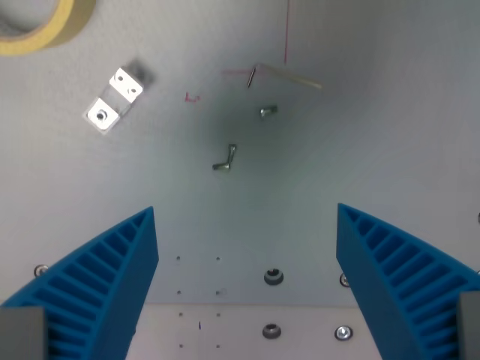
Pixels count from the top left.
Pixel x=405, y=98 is 0in above the table.
